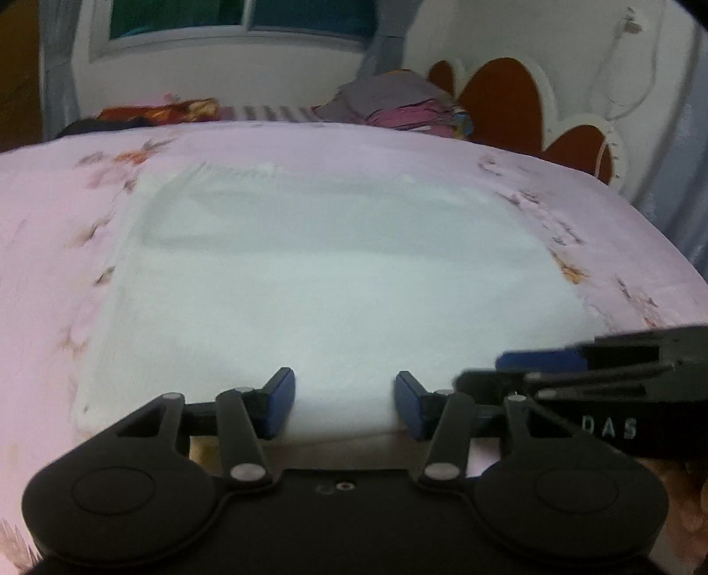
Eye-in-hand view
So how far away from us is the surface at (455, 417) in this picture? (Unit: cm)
From where the picture was taken, the surface at (455, 417) is about 8.7 centimetres away.
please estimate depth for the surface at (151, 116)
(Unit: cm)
The surface at (151, 116) appears at a camera distance of 101.6 centimetres.
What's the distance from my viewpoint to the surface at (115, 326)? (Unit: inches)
Along the camera's viewing axis, the surface at (115, 326) is 6.1 inches out.
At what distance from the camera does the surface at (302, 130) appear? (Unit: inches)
Seen from the camera, the surface at (302, 130) lies at a depth of 18.1 inches.
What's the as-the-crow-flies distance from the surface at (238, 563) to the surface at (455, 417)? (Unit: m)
The straight-line distance between the surface at (238, 563) and the surface at (455, 417) is 0.071 metres.
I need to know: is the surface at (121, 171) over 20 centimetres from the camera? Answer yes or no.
Yes.
